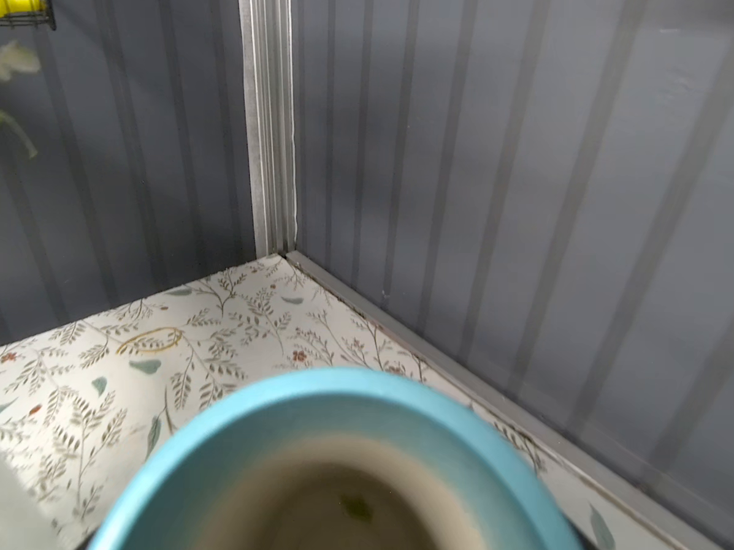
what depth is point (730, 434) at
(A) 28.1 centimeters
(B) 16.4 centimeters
A

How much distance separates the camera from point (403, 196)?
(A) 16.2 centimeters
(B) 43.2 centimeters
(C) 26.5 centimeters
B

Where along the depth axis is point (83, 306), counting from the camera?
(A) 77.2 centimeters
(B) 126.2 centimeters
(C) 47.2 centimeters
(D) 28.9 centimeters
C

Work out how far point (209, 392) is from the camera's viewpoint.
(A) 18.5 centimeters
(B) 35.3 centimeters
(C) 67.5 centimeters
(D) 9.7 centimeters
B

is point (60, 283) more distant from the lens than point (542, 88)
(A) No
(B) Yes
B

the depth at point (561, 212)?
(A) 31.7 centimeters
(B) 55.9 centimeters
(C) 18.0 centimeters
A

